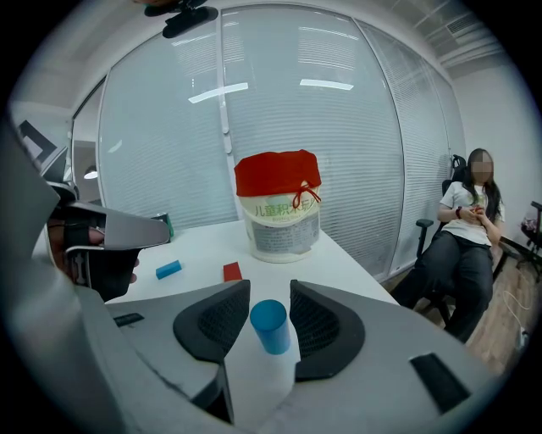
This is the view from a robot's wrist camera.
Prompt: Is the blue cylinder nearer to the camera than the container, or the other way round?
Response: The blue cylinder.

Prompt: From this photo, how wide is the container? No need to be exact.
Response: 14 cm.

